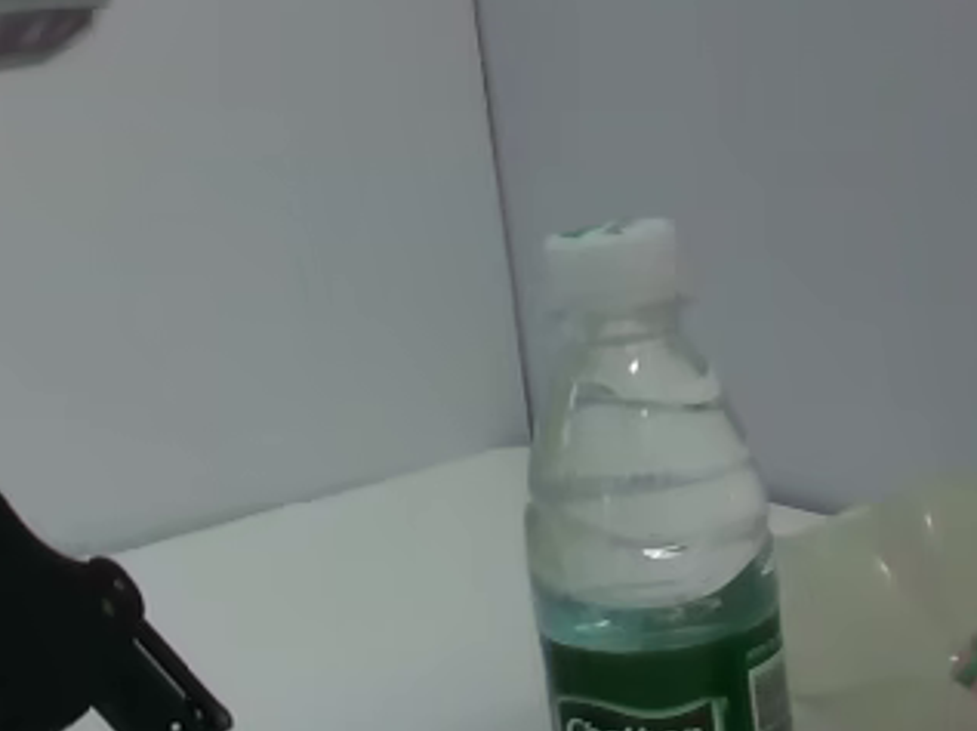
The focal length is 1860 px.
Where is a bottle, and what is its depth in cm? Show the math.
Position in the image: (645, 498)
Edge pixels: (537, 605), (776, 575)
Size in the image = √((776 - 537)² + (605 - 575)²) = 241 px
Physical size ≈ 5.7 cm
Depth = focal length × physical size / size in the image = 1860 × 5.7 / 241 = 44.0 cm
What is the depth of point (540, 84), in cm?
91.0
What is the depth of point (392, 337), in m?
0.97
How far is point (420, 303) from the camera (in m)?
0.97
